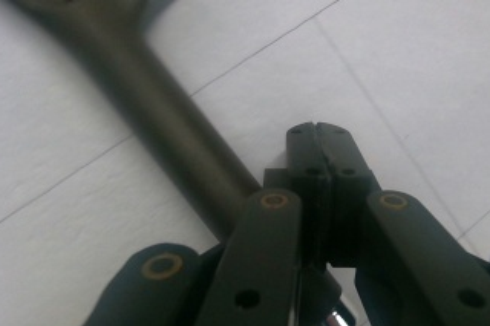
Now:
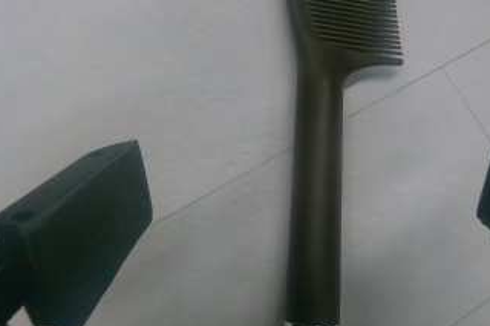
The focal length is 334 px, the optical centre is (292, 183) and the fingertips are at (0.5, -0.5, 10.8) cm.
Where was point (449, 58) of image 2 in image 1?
[322, 6]
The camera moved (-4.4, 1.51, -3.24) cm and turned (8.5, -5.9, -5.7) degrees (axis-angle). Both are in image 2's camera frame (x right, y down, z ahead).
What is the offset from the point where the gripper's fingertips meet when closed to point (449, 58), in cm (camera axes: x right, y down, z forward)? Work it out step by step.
Match in image 1: (322, 6)
Lens distortion: small
Corrected for the turn = (322, 6) rotated by (-8.5, 5.9, 5.7) degrees = (368, 68)
Shift in x = 368 - 449 = -81 px
Pixels from centre = 368 - 292 = 76 px
Depth = (focal length * move right - pixels from centre * move ahead) / shift = (334 * (-4.4) - 76 * (-3.24)) / (-81) = (-1469.6 - (-246.24)) / (-81) = -1223.36 / (-81) = 15.1 cm
Right of the camera = (x - centre x) * depth / focal length = (449 - 292) * 15.1 / 334 = 7.1 cm
Down from the camera = (y - centre y) * depth / focal length = (58 - 183) * 15.1 / 334 = -5.7 cm
Offset = (right, down, depth) - fingertips = (7.1, -5.7, 15.1) - (0.5, -0.5, 10.8) = (6.6, -5.2, 4.3) cm
Would closing now pinch that exact spot? no
